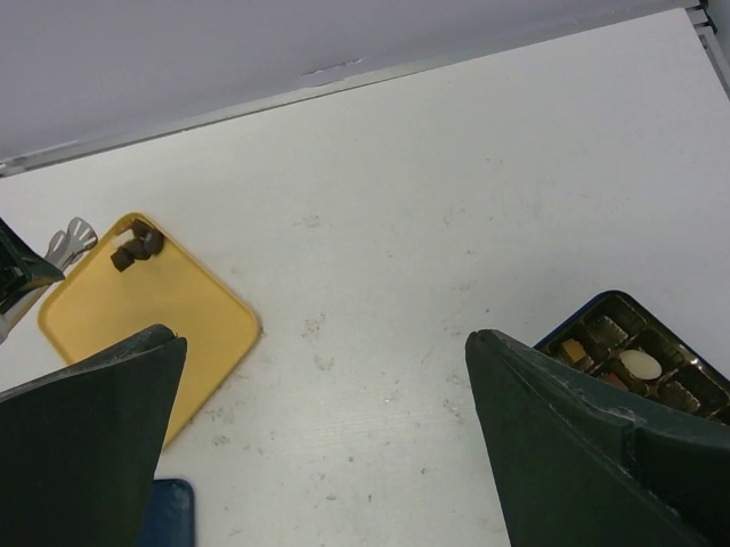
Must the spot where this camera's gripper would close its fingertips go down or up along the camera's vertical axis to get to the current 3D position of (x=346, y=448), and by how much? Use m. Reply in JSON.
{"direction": "down", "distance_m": 0.173}

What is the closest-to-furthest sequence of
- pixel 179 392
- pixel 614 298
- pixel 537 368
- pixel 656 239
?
pixel 537 368, pixel 614 298, pixel 656 239, pixel 179 392

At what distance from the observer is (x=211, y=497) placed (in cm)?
54.9

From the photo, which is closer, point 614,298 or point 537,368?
point 537,368

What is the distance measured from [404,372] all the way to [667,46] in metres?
0.52

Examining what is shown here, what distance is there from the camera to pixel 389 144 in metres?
0.67

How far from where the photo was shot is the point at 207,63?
2.309ft

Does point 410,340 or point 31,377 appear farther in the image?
point 31,377

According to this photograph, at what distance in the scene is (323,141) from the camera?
27.51 inches

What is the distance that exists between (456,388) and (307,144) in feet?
1.29

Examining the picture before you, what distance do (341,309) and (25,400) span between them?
1.708 feet

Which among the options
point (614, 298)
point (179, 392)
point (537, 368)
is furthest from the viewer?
point (179, 392)

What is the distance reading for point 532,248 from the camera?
0.58m

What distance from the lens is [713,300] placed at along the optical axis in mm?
519

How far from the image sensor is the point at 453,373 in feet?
1.79

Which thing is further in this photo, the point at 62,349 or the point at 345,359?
the point at 62,349

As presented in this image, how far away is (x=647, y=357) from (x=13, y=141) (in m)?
0.98

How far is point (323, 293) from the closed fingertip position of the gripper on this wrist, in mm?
466

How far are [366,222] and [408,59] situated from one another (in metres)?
0.27

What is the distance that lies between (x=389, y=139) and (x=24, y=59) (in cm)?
52.4

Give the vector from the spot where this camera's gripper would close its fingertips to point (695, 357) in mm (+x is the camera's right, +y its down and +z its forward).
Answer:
(304, 56, 305)

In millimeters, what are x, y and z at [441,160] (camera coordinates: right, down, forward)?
(98, -147, 647)

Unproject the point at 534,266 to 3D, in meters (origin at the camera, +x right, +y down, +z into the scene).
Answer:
(0.190, -0.008, 0.570)

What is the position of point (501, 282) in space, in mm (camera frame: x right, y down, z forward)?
(153, 10, 571)

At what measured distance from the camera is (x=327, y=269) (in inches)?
24.55

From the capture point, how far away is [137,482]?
4.47 inches

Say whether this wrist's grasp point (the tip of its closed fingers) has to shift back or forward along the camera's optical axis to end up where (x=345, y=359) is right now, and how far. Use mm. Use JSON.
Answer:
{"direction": "forward", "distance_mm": 427}
